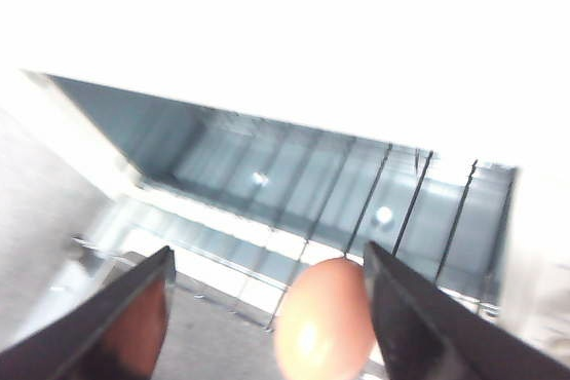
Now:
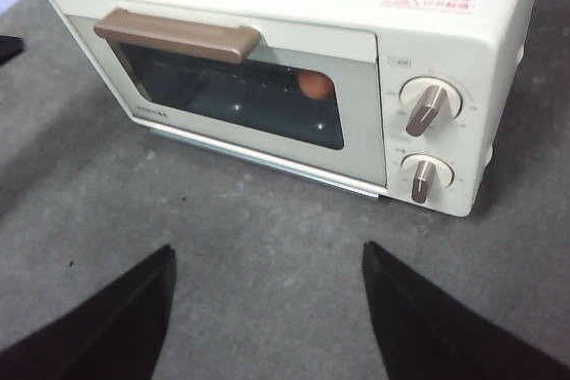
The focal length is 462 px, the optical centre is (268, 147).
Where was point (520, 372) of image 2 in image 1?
on the gripper
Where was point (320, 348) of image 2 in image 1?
out of view
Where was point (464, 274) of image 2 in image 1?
out of view
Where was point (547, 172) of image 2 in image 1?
out of view
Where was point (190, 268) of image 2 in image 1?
out of view
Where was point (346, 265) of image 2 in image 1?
out of view
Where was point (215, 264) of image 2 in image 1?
out of view
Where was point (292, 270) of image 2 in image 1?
out of view
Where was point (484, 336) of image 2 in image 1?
on the gripper
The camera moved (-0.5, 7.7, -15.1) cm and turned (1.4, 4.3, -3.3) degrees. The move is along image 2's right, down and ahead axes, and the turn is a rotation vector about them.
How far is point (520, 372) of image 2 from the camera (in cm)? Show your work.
Match in image 1: it moves with the camera, so can't triangulate
Depth by eye ≈ 6.7 cm
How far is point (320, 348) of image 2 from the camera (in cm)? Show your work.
Match in image 1: out of view, so can't triangulate
Depth by eye ≈ 35.3 cm
